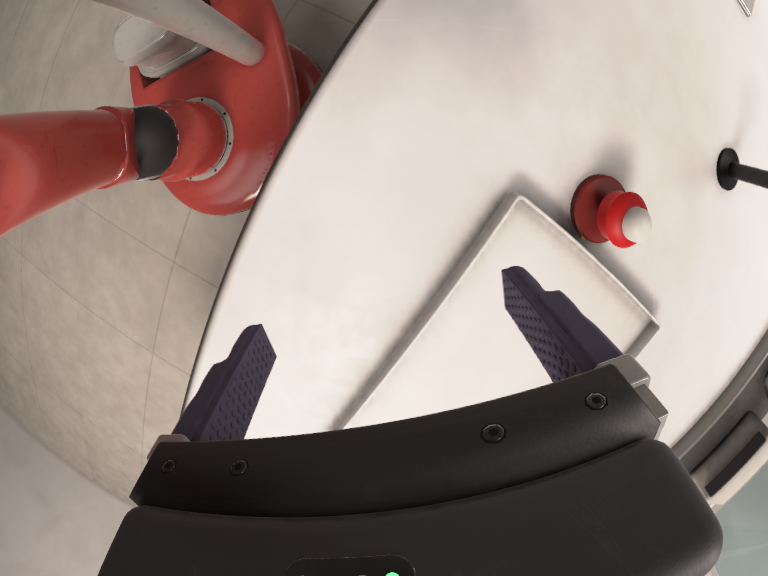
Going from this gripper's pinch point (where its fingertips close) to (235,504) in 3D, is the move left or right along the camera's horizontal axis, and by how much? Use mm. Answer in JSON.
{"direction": "left", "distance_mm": 27}

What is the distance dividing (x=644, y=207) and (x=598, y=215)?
4.2 centimetres

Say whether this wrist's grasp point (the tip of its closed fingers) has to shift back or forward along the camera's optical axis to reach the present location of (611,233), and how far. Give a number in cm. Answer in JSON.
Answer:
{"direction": "forward", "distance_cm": 7.5}

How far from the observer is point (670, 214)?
0.267 meters

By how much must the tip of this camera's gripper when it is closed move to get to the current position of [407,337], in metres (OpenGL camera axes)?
(0.022, -0.033, -0.159)

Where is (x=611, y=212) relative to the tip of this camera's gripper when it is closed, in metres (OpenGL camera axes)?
(0.178, 0.071, -0.069)

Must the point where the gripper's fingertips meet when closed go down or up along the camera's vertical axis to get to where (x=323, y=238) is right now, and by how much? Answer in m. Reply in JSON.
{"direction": "up", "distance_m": 0.054}

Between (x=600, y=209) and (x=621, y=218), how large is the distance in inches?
0.89

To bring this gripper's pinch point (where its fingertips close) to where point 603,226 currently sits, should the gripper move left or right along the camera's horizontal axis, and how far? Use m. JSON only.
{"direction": "right", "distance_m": 0.179}

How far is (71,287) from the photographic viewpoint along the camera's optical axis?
1138mm

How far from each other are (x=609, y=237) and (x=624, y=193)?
0.125 ft

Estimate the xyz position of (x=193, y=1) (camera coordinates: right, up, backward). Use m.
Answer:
(-0.213, 0.320, -0.243)

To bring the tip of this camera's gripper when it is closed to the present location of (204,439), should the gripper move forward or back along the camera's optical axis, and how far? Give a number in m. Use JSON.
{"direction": "back", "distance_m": 0.063}

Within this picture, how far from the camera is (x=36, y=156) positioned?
5.70 inches

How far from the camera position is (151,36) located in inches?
14.35

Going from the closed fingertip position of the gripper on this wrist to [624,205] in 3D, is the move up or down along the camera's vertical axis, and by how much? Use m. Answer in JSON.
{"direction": "up", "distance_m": 0.077}

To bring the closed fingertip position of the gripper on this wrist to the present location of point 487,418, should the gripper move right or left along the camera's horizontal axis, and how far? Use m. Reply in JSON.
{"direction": "right", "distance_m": 0.020}

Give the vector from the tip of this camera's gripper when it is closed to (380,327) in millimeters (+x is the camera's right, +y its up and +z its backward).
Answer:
(-2, -24, -164)

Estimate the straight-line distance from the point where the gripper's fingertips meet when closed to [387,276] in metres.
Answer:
0.144

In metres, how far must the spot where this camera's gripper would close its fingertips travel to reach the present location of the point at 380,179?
0.146
